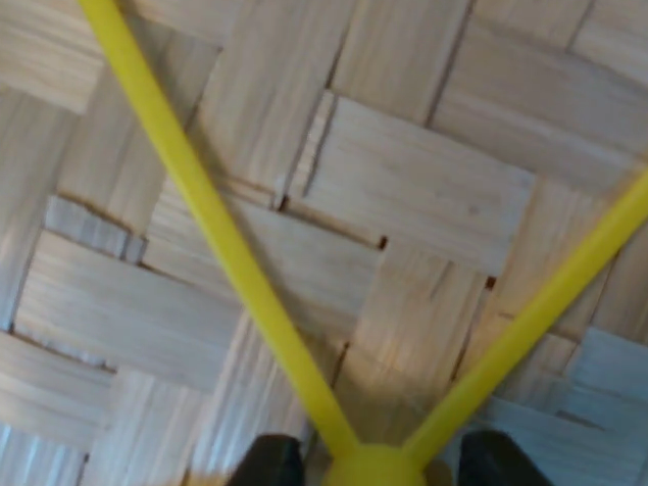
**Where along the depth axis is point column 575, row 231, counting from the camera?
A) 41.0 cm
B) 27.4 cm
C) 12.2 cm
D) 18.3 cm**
C)

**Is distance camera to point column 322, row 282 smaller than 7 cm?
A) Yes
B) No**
B)

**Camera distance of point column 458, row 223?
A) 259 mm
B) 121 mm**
B)

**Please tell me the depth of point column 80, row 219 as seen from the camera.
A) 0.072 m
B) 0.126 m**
B)

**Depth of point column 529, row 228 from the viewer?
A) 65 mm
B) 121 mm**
B)

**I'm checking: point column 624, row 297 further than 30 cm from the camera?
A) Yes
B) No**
B)

